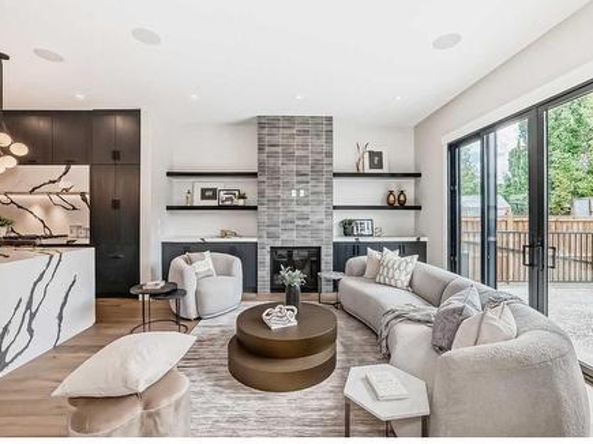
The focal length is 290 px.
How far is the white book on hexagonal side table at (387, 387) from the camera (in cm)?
146.9
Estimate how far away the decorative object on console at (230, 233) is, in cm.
502.0
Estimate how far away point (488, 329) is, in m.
1.61
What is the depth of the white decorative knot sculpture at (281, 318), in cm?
241.8
